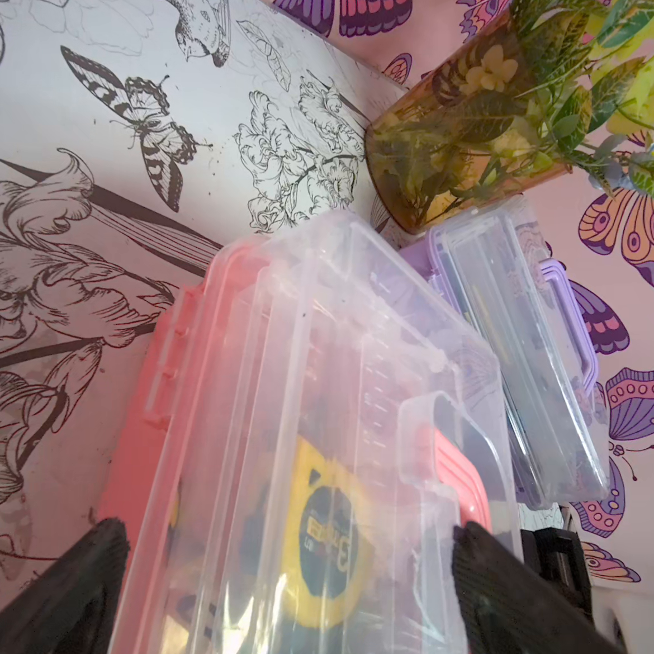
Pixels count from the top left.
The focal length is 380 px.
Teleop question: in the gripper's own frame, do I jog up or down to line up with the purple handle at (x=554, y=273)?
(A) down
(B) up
A
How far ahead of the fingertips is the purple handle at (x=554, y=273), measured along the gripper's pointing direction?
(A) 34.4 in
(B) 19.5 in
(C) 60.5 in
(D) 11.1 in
D
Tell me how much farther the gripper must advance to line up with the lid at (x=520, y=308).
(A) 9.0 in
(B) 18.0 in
A
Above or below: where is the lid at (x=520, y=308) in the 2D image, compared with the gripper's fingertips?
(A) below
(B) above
B
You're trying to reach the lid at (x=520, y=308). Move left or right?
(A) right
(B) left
A
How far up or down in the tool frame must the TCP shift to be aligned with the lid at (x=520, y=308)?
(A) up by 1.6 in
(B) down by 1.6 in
B
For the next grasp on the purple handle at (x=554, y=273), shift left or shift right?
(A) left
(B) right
B
